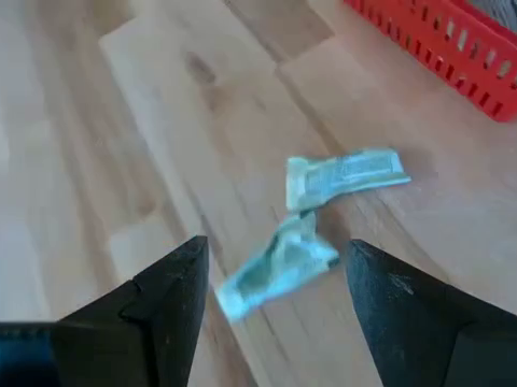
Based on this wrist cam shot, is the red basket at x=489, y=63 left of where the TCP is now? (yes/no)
no
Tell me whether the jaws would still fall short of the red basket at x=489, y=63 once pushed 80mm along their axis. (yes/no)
no
